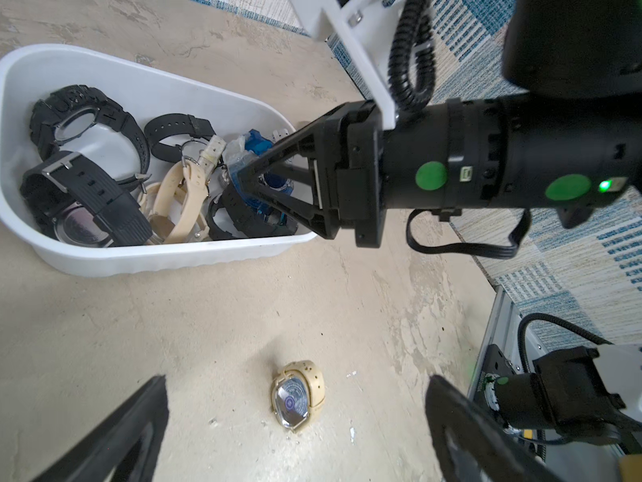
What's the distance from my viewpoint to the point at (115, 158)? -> 22.7 centimeters
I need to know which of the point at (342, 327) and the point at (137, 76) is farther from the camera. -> the point at (342, 327)
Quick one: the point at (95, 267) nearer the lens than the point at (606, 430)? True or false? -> true
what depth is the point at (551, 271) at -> 59.1 centimeters
